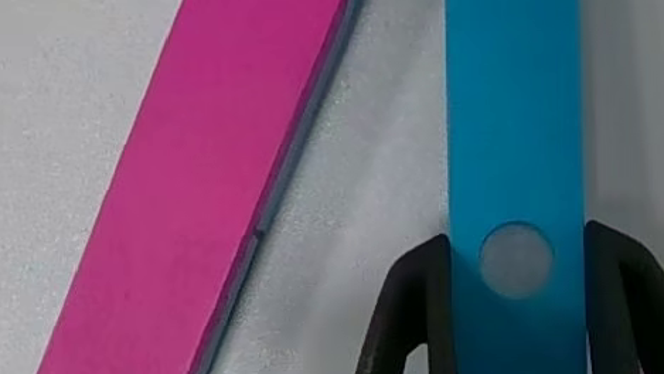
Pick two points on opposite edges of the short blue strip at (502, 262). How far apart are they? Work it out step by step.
True size ≈ 1.7 cm
Endpoints: (454, 265), (584, 259)
Size in pixels = √((584 − 454)² + (265 − 259)²) = 130 px
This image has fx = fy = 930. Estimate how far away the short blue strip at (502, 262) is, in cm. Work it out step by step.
Distance = focal length × true size ÷ size in pixels = 930 × 1.7 ÷ 130 = 12.2 cm
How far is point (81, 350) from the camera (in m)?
0.12
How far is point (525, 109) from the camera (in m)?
0.12
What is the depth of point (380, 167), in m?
0.13
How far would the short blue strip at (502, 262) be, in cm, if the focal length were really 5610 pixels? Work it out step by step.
Distance = focal length × true size ÷ size in pixels = 5610 × 1.7 ÷ 130 = 73.4 cm
